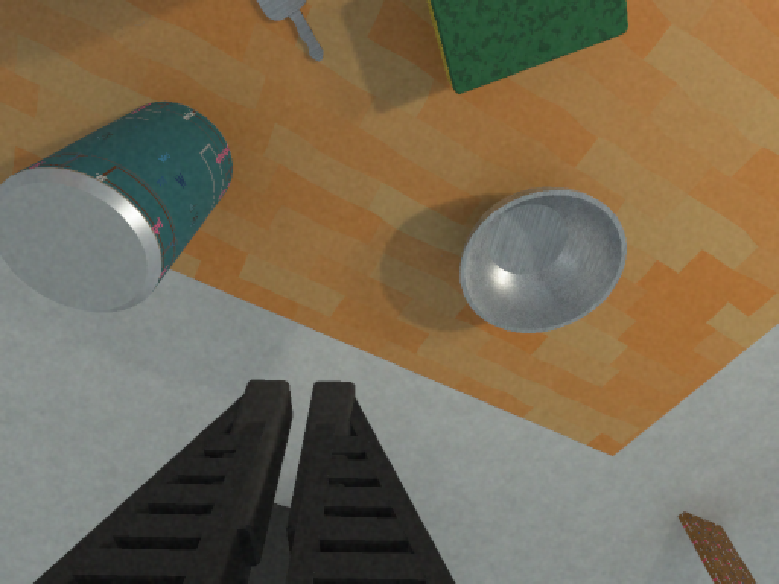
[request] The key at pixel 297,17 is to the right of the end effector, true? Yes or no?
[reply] no
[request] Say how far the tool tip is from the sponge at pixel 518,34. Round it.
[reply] The sponge at pixel 518,34 sits 21 centimeters from the gripper's fingertips.
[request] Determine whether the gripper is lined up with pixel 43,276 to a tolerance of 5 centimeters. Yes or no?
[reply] no
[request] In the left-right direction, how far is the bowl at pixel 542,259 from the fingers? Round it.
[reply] The lateral move that lines the hand up with the bowl at pixel 542,259 is 12 centimeters to the right.
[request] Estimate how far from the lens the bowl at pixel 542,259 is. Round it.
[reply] From the look of it, the bowl at pixel 542,259 is 33 centimeters from the camera.
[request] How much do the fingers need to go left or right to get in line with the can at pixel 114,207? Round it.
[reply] The lateral offset of the can at pixel 114,207 from the gripper fingertips is 9 centimeters to the left.
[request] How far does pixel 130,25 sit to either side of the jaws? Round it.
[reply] To line the gripper up with pixel 130,25, it needs to move 12 centimeters to the left.
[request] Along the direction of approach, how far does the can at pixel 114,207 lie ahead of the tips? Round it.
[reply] For the fingertips to be even with the can at pixel 114,207, the arm must advance 10 centimeters.
